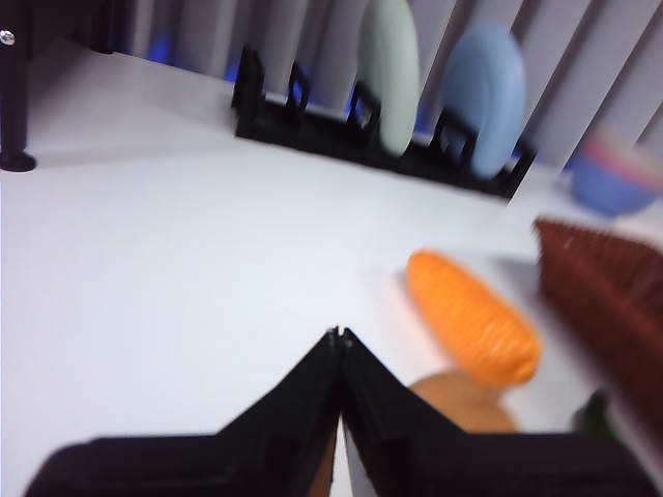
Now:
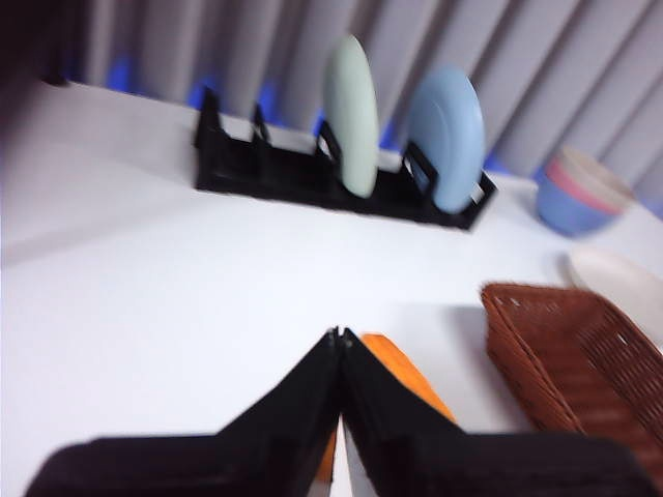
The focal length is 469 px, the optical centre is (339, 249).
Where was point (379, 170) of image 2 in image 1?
[412, 143]
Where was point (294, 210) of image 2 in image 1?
[333, 166]
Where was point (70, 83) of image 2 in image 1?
[114, 52]
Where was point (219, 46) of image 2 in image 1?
[256, 22]
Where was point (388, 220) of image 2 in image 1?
[426, 183]
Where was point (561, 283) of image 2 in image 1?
hidden
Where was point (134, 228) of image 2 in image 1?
[178, 161]
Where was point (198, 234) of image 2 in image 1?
[240, 173]
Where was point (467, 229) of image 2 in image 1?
[506, 198]
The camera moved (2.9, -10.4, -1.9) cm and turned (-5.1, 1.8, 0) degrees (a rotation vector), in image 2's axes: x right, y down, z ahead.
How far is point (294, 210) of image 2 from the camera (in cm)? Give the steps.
In image 1: (333, 166)
Lens distortion: small
Corrected for the turn = (333, 166) rotated by (5.1, -1.8, 0) degrees = (318, 122)
Parallax in y = 122 - 210 = -88 px
Pixels from centre = 122 - 249 = -127 px
Depth = (focal length · move down - pixels from centre · move ahead) / parallax = (469 · (-10.4) - (-127) · (-1.9)) / (-88) = (-4877.6 - 241.3) / (-88) = -5118.9 / (-88) = 58.2 cm
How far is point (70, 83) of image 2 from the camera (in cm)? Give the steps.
In image 1: (114, 52)
Lens distortion: small
Corrected for the turn = (114, 52) rotated by (5.1, -1.8, 0) degrees = (85, -3)
Parallax in y = -3 - 83 = -86 px
Pixels from centre = -3 - 249 = -252 px
Depth = (focal length · move down - pixels from centre · move ahead) / parallax = (469 · (-10.4) - (-252) · (-1.9)) / (-86) = (-4877.6 - 478.8) / (-86) = -5356.4 / (-86) = 62.3 cm
